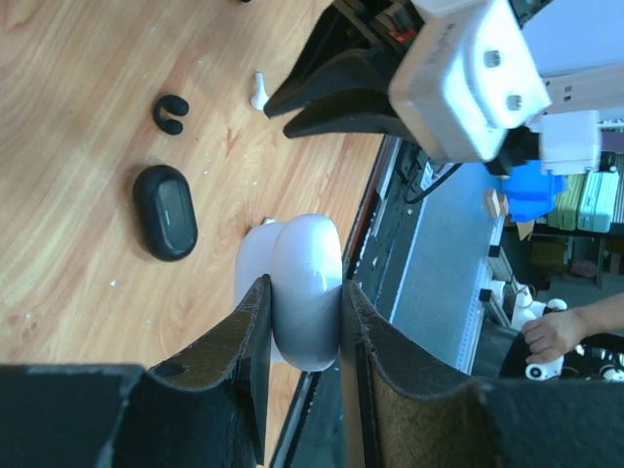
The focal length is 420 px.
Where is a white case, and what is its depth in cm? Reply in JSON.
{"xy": [595, 214], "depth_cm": 365.5}
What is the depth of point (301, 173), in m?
0.421
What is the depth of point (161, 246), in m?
0.281
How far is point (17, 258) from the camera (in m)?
0.232
